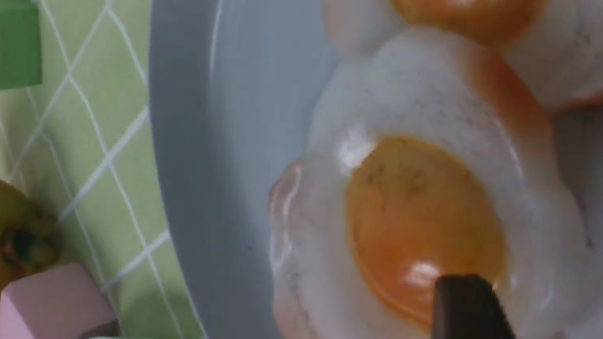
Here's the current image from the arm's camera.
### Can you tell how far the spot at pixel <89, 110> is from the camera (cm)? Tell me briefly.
Roughly 28.8 cm.

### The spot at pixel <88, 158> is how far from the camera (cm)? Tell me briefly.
That's 30.0 cm.

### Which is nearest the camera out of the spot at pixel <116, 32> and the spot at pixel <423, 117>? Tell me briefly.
The closer one is the spot at pixel <423, 117>.

